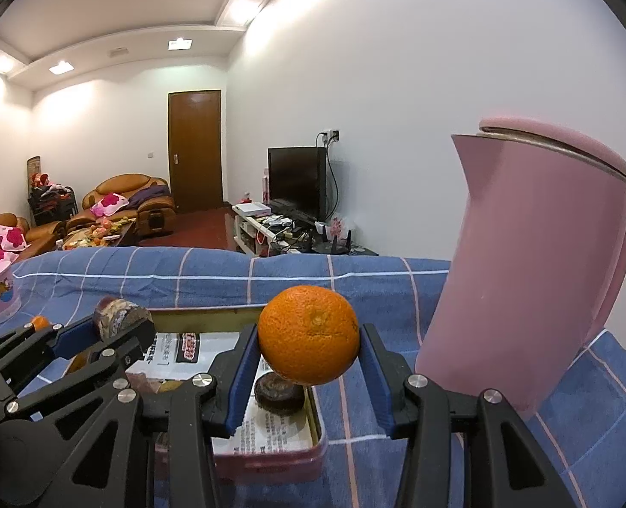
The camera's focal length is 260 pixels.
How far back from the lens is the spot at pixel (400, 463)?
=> 5.1 inches
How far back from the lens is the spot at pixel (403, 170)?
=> 45.1 inches
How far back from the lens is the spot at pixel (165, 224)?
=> 114.8 inches
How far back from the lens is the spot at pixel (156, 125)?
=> 128.3 inches
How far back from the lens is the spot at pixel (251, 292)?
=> 10.8 inches
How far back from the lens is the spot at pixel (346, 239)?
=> 52.2 inches
